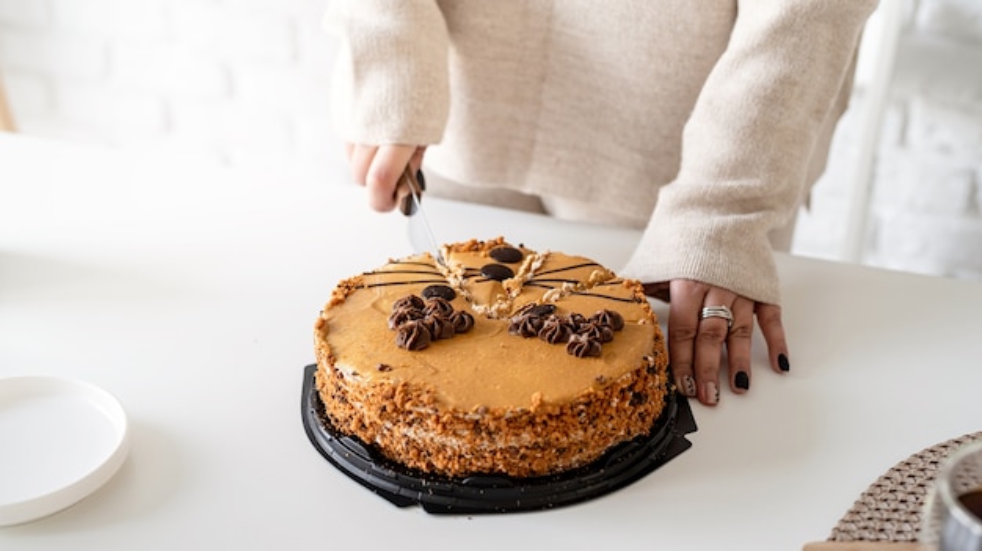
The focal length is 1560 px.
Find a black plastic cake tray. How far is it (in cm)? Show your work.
Position in the image: (496, 487)
Edges: (314, 446), (691, 446)
Span in pixels = 691 - 314 = 377 px
Physical span: about 24.9 cm
Distance from the camera = focal length * physical span / span in pixels = 1560 * 24.9 / 377 = 103.0 cm
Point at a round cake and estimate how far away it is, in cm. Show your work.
Position in the image: (490, 360)
Edges: (317, 357), (665, 363)
Span in pixels = sqrt((665 - 317)^2 + (363 - 357)^2) = 348 px
Physical span: about 23.5 cm
Distance from the camera = focal length * physical span / span in pixels = 1560 * 23.5 / 348 = 105.3 cm
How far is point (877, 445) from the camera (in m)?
1.092
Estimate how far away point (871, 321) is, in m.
1.255
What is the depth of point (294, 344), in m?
1.196
